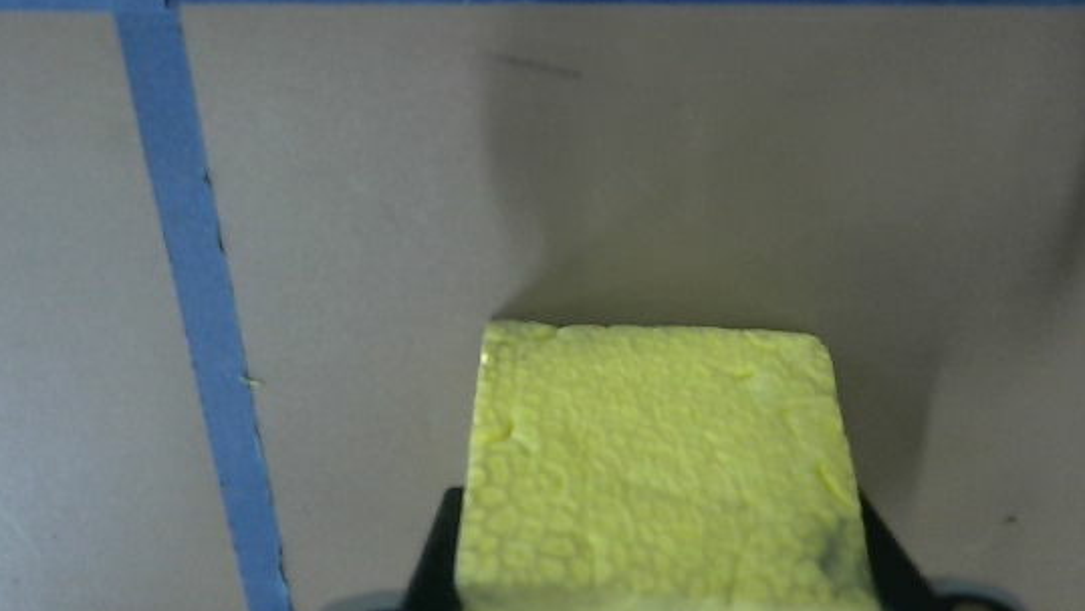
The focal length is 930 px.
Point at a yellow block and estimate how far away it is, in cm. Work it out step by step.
Location: (656, 478)
Endpoints: (464, 494), (860, 494)
Size in pixels = 860 - 464 = 396 px
Physical size ≈ 5.5 cm
Depth = focal length × physical size / size in pixels = 930 × 5.5 / 396 = 12.9 cm
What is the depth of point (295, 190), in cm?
15.6
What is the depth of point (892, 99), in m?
0.146
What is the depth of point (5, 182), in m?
0.156
